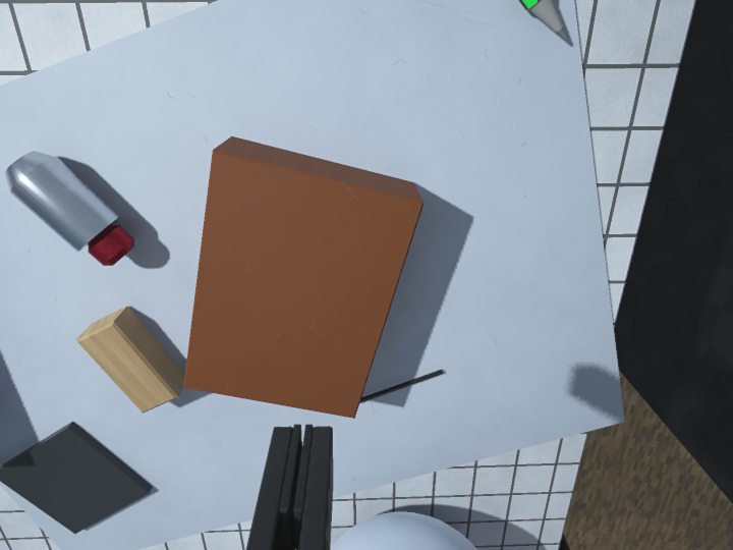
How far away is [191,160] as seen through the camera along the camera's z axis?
0.217m

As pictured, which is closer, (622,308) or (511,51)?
(511,51)

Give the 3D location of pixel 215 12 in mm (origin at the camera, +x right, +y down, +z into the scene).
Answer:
(-61, -106, 192)

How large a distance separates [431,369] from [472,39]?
17.0 centimetres

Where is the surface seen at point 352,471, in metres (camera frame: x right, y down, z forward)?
(-0.009, 0.126, 0.303)

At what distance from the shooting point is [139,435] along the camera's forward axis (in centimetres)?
28.5

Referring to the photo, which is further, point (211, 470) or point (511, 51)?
point (211, 470)

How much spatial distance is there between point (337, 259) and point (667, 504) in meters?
2.036

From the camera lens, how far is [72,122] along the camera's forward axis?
20.8 centimetres

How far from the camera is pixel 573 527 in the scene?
1.738 meters

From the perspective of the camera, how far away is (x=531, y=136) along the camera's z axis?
8.56 inches

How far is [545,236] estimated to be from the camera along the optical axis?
239mm

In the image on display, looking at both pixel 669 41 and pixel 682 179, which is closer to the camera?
pixel 669 41

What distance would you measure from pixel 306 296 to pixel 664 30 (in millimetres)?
192

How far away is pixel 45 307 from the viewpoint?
246mm

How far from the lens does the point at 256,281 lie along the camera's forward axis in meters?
0.206

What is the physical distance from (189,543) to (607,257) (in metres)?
0.329
